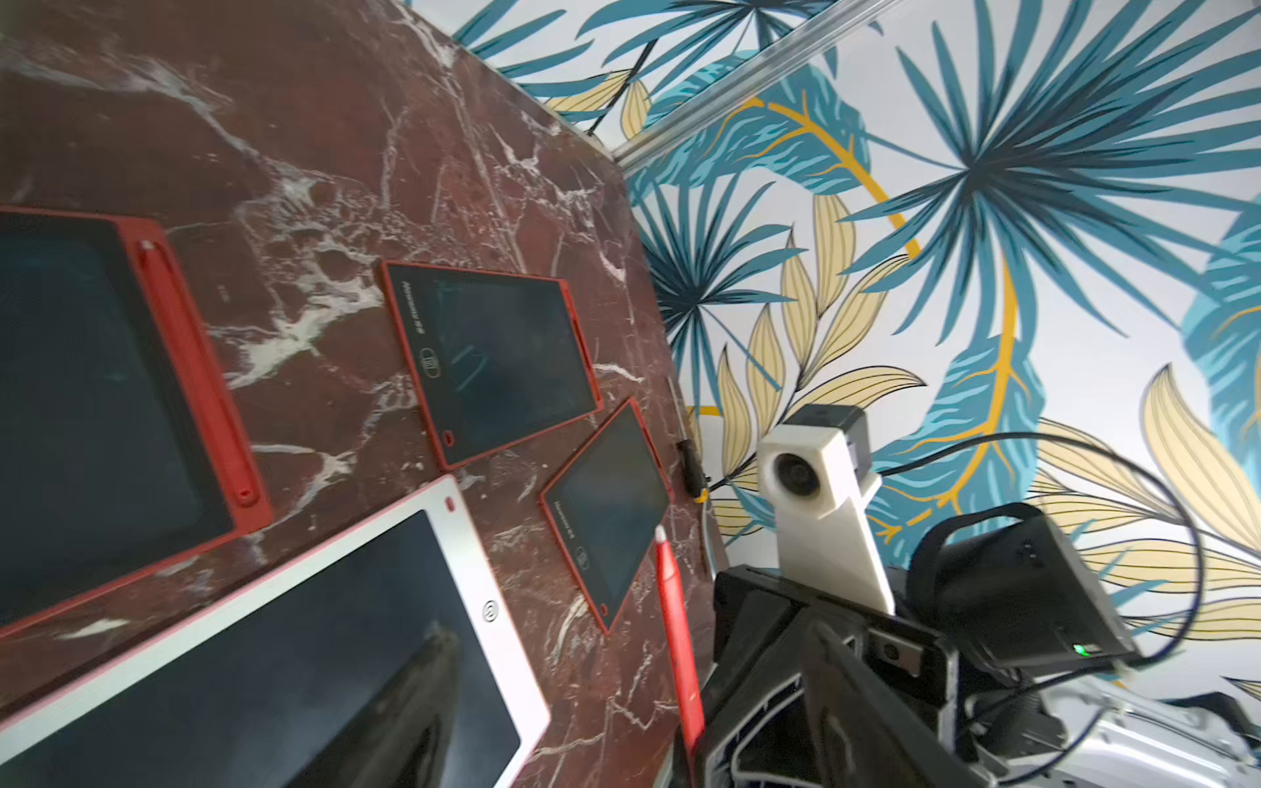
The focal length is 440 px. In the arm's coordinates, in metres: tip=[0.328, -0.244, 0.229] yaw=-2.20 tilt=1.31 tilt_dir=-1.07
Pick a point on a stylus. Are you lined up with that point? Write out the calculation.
Stylus: at (675, 634)
Spot straight below the gripper: (216, 675)
Error right in the image ≈ 0.042 m
Error up in the image ≈ 0.006 m
Image right, in the arm's axes = (cos(yaw), sin(yaw)) = (cos(-2.20), sin(-2.20)) = (-0.589, -0.808)
Image up, in the arm's axes = (-sin(yaw), cos(yaw)) = (0.808, -0.589)
Move = error right * image right + error up * image up = 0.042 * (-0.589, -0.808) + 0.006 * (0.808, -0.589) = (-0.020, -0.037) m
Goal = tip + move = (0.328, -0.244) + (-0.020, -0.037) = (0.308, -0.281) m
Distance to move = sqrt((-0.020)^2 + (-0.037)^2) = 0.042 m
Lined up (within 0.02 m)? 0.042 >= 0.02, so no
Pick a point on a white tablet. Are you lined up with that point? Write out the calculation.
White tablet: at (307, 649)
Spot straight below the gripper: (216, 675)
Error right in the image ≈ 0.033 m
Error up in the image ≈ 0.011 m
Image right, in the arm's axes = (cos(yaw), sin(yaw)) = (cos(-2.20), sin(-2.20)) = (-0.589, -0.808)
Image up, in the arm's axes = (-sin(yaw), cos(yaw)) = (0.808, -0.589)
Move = error right * image right + error up * image up = 0.033 * (-0.589, -0.808) + 0.011 * (0.808, -0.589) = (-0.011, -0.033) m
Goal = tip + move = (0.328, -0.244) + (-0.011, -0.033) = (0.317, -0.277) m
Distance to move = sqrt((-0.011)^2 + (-0.033)^2) = 0.035 m
Lined up (within 0.02 m)? 0.035 >= 0.02, so no
